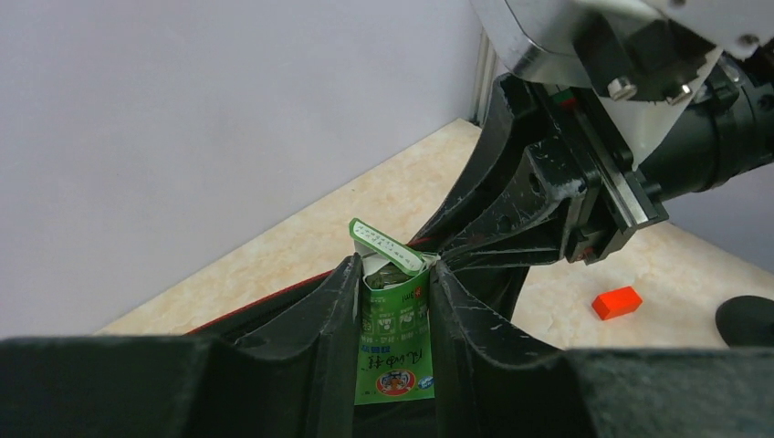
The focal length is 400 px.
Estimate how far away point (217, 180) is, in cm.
52.1
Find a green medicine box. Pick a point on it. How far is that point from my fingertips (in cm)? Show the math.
Where the fingertips would meet: pixel (393, 270), depth ~ 14.9 cm
Green medicine box: pixel (394, 338), depth ~ 13.7 cm
Ahead = object depth - fingertip depth = 13.7 - 14.9 = -1.2 cm
Right of the fingertips ~ 0.0 cm
Down from the fingertips ~ 2.2 cm
Straight-line distance = sqrt(ahead**2 + right**2 + down**2) = sqrt((-1.2)**2 + 0.0**2 + 2.2**2) = 2.5 cm
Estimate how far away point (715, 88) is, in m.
0.140
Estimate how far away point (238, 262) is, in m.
0.578
